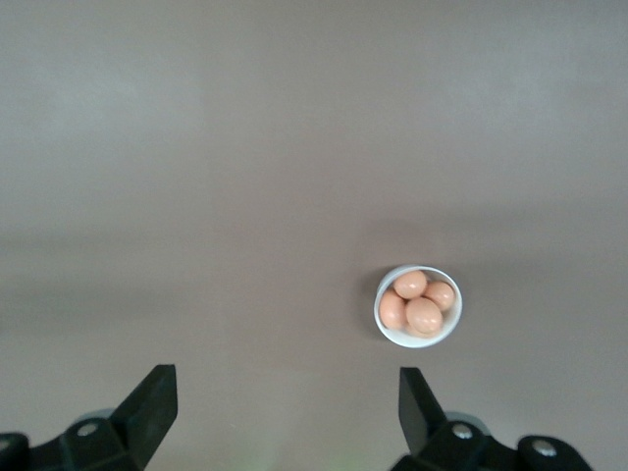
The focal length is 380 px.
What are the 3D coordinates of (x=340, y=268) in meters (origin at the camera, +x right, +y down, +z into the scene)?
(0.034, 0.045, 0.545)

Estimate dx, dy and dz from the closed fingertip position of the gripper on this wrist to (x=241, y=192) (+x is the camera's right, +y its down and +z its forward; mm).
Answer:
(-90, -120, 350)

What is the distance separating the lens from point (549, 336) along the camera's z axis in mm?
583

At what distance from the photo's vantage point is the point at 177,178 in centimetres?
50.6

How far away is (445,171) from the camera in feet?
1.70

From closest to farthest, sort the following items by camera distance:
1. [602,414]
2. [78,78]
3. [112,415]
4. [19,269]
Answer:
1. [112,415]
2. [78,78]
3. [19,269]
4. [602,414]

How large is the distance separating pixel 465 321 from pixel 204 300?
39.0cm

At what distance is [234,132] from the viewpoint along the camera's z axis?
1.622 ft

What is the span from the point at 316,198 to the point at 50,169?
0.35 m

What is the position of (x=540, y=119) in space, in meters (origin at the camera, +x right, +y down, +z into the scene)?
(0.300, -0.158, 0.504)

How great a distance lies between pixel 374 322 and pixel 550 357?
0.29 m

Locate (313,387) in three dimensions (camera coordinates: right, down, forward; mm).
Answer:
(-4, 234, 591)

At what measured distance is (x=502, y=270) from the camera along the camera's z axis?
555 mm

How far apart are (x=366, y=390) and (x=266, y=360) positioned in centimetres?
16.5

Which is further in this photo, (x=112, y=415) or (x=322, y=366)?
(x=322, y=366)

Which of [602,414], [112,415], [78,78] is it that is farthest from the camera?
[602,414]

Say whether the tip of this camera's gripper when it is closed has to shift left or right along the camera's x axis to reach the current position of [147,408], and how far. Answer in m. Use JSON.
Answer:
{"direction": "left", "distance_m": 0.044}

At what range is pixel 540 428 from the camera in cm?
62.1

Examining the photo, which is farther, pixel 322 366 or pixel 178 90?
pixel 322 366

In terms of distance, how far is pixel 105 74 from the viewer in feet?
1.55

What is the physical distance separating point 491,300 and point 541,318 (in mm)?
88

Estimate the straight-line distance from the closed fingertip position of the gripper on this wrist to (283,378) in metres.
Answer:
0.45

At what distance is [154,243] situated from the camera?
527 millimetres

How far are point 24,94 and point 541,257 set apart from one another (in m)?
0.73

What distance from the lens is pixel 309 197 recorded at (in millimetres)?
519

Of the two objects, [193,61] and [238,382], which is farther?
[238,382]

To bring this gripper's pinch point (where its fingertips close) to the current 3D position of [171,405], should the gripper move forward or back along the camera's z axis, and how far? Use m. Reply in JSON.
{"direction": "back", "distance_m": 0.021}
